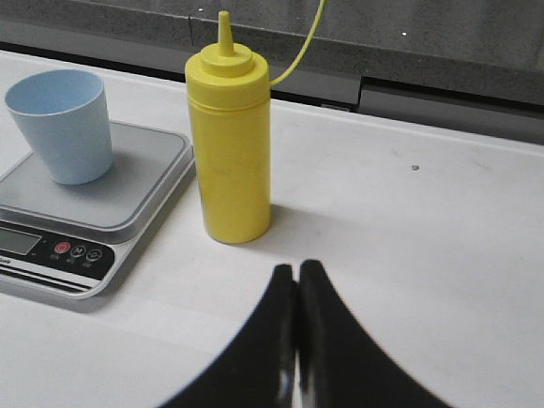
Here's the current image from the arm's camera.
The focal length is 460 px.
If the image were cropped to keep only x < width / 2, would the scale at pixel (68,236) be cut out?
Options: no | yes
no
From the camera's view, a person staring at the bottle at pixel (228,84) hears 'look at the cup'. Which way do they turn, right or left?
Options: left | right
left
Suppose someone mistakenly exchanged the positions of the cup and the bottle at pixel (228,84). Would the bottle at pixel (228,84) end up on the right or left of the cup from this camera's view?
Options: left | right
left
